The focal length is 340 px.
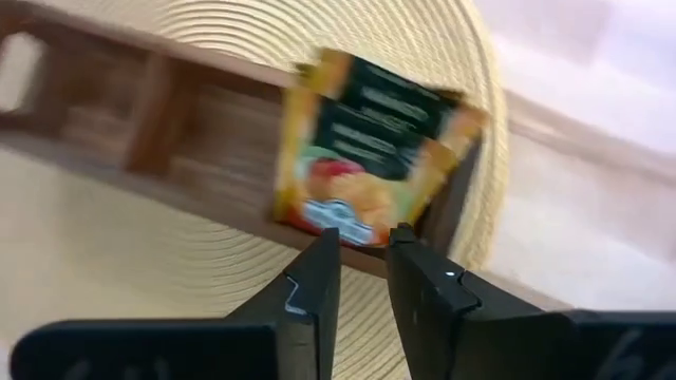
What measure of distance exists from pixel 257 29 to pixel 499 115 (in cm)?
16.3

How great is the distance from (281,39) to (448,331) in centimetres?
21.1

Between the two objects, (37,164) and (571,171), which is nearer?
(571,171)

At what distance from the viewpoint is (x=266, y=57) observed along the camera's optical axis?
0.735 feet

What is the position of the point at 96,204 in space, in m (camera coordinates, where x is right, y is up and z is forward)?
(-0.159, -0.010, 0.226)

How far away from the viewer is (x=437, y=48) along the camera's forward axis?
21.5cm

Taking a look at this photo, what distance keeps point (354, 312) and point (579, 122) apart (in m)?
0.176

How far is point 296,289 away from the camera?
0.067 m

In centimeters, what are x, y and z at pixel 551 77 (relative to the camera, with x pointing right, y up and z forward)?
(13.0, 6.8, 20.7)

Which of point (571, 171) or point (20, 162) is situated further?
point (20, 162)

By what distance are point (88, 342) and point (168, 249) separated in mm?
208

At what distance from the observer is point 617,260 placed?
19.6 centimetres

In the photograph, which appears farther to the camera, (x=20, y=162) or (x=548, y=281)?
(x=20, y=162)

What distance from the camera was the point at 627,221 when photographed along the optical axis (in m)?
0.196

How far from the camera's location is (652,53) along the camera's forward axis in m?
0.202

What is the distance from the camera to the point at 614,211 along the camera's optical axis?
19.7 centimetres

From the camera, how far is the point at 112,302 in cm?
22.4
